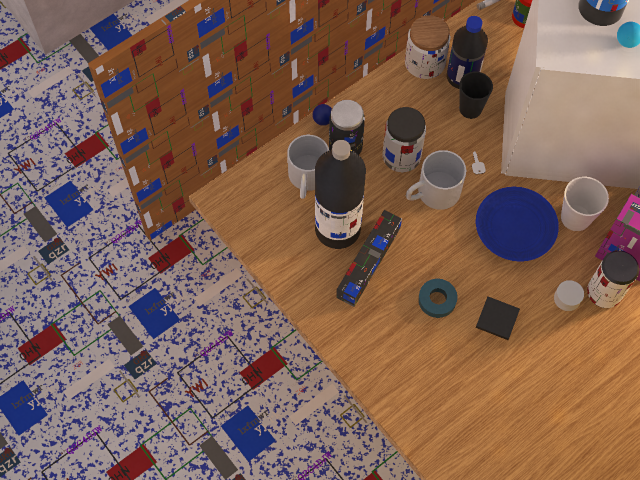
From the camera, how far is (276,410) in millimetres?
2622

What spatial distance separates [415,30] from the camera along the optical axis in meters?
2.14

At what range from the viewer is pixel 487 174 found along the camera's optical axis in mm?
2134

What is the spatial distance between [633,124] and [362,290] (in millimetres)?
566

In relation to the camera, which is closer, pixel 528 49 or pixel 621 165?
pixel 528 49

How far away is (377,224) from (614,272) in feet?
1.43

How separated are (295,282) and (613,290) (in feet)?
1.89

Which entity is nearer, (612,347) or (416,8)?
(612,347)

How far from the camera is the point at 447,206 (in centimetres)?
209.4

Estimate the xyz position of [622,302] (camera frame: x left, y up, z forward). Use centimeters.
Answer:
(-56.1, -11.6, 202.3)

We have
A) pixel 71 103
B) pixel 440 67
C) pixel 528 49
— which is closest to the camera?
pixel 528 49

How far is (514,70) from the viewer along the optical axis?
82.47 inches

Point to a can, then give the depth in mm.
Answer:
(613,279), 1911 mm

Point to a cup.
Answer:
(583, 202)

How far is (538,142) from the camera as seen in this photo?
6.584 feet

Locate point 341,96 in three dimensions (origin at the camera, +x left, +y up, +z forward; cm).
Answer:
(-4.4, 29.0, 220.8)

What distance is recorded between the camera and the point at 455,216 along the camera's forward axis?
6.876 feet

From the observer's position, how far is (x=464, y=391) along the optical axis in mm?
1951

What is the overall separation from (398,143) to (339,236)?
0.678 ft
